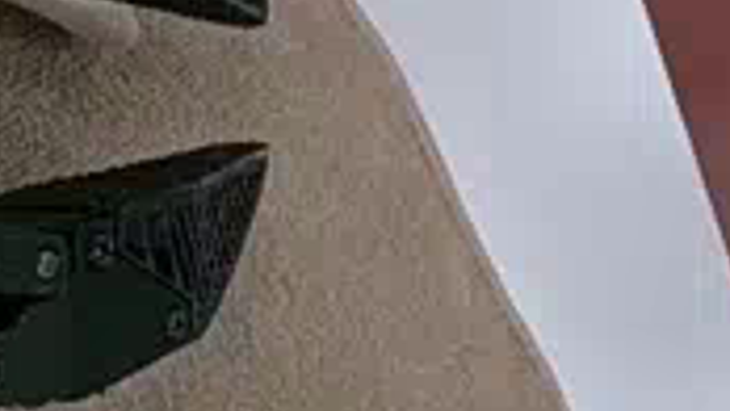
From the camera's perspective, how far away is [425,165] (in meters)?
0.308

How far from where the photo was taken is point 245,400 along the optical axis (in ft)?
0.838

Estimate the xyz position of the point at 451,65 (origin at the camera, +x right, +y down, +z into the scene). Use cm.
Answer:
(3.3, -5.3, 34.6)

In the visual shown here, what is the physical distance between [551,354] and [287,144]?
16.6 centimetres

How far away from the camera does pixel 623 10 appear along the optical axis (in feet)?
1.433

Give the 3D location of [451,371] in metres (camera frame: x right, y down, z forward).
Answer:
(0.030, 0.055, 0.312)

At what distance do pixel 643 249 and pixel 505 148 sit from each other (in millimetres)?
115

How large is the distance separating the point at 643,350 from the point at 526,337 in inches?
4.53

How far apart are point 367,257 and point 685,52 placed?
2.246m

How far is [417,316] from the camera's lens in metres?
0.301

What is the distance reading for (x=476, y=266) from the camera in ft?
1.063

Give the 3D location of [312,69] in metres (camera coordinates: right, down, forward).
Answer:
(-0.015, -0.040, 0.275)

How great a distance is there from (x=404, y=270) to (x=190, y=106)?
89 mm

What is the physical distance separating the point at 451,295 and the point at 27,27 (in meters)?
0.156

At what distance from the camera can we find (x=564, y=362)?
0.383 m

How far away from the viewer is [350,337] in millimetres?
281

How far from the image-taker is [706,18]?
8.034 ft

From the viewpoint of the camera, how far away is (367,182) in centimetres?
28.9
